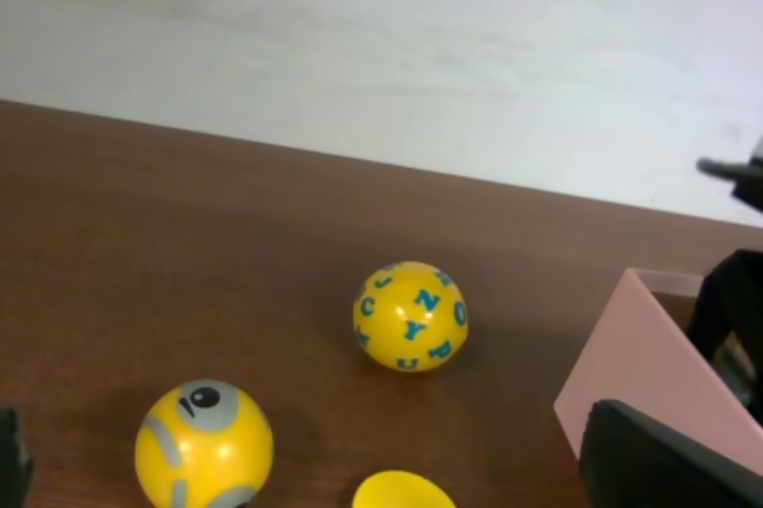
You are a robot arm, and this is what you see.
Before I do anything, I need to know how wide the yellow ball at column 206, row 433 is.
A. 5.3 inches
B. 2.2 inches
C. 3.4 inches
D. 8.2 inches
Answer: B
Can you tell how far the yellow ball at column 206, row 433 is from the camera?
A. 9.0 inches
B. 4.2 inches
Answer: A
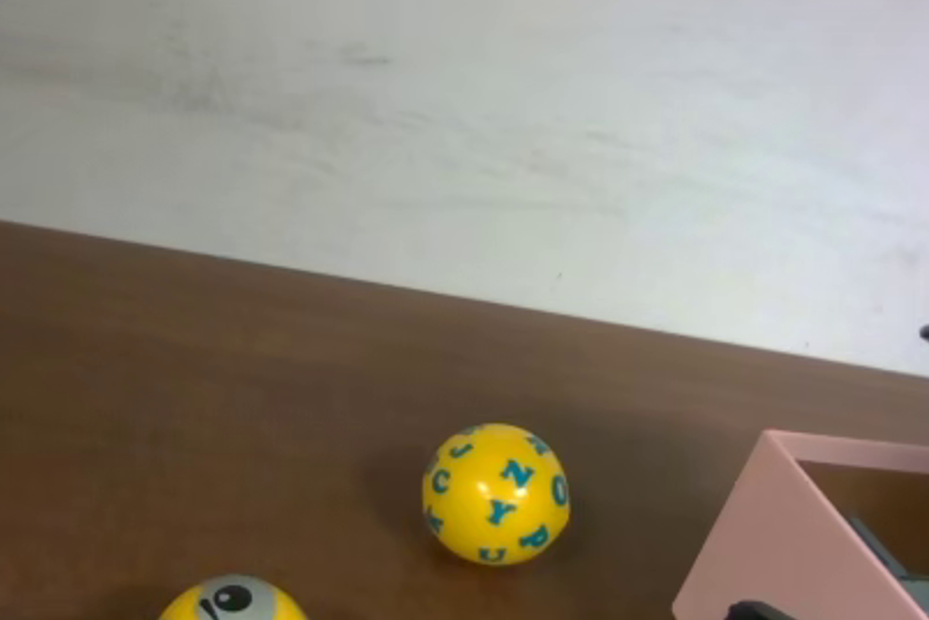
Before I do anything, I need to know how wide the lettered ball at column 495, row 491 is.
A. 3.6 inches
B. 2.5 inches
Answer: B
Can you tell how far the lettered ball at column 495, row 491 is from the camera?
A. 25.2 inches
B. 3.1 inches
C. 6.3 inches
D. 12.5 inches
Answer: D
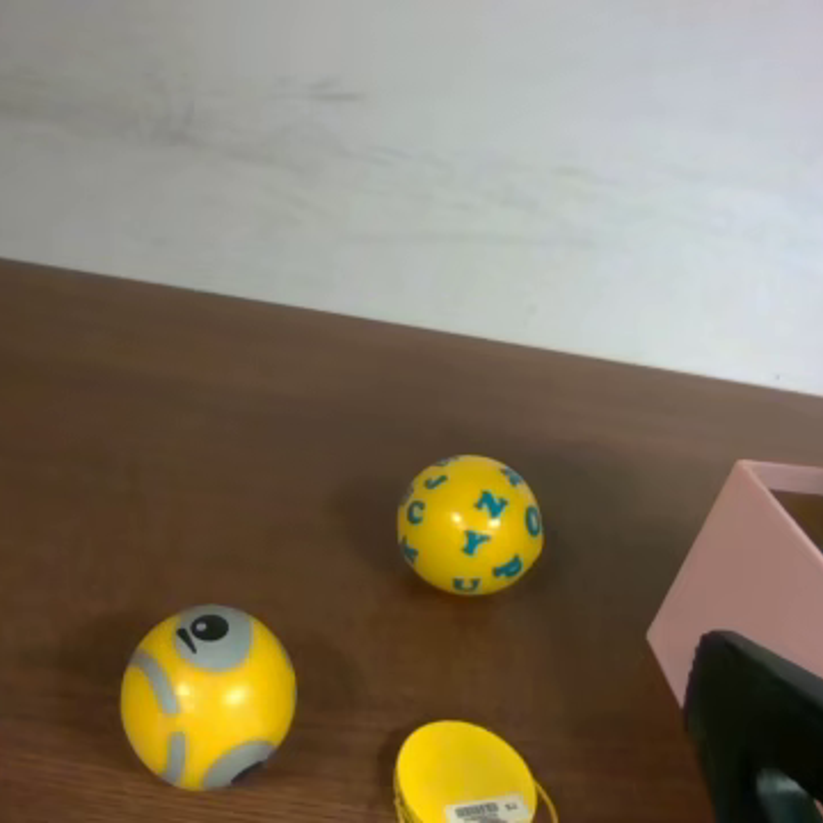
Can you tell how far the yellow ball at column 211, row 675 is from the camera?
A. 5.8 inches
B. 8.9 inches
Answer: B
